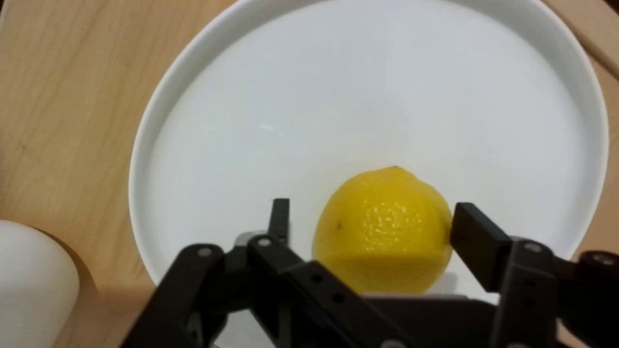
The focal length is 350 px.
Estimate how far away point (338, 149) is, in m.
0.193
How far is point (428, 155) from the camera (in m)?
0.197
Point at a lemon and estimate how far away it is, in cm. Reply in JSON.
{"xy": [381, 237], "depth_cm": 15.9}
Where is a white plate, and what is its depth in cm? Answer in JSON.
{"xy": [316, 91], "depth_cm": 17.8}
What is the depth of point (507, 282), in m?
0.093
